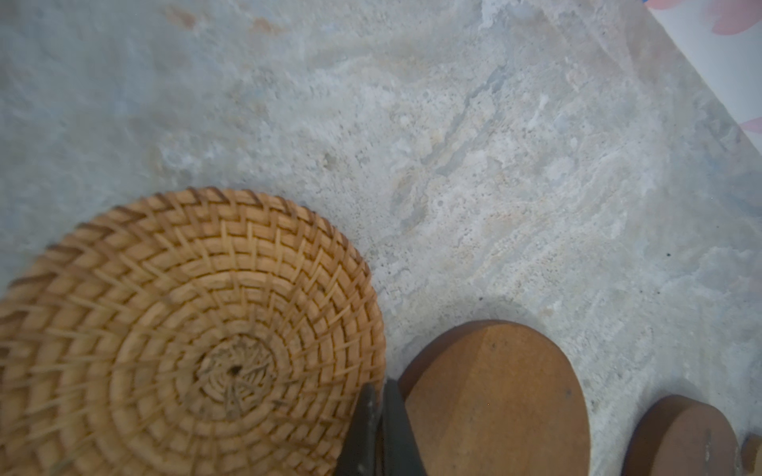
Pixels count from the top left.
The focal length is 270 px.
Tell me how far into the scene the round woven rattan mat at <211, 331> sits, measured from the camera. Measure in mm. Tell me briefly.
I'd say 80 mm.
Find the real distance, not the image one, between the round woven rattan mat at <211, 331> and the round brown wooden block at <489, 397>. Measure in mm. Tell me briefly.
I get 105 mm.
